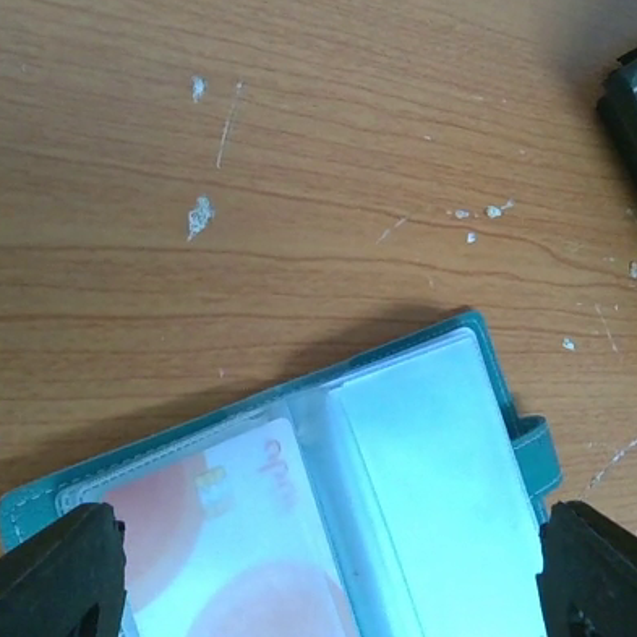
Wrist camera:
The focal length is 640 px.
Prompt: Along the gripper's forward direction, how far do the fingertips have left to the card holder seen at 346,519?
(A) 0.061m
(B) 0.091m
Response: A

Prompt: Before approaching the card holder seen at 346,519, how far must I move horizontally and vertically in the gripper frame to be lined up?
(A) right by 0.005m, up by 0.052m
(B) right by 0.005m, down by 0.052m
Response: B

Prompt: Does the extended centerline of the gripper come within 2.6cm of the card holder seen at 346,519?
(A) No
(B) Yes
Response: A

